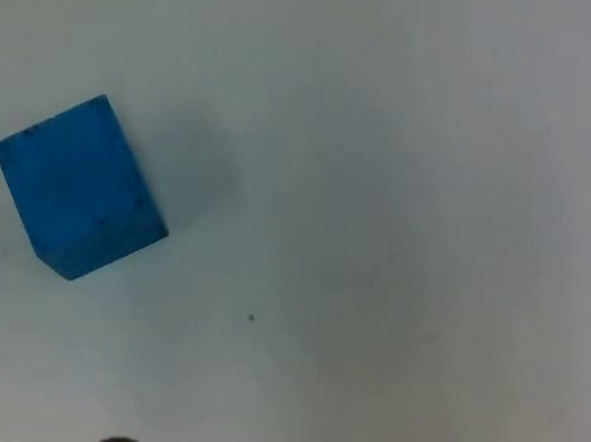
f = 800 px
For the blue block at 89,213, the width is 5 cm.
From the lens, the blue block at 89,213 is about 30 cm away.
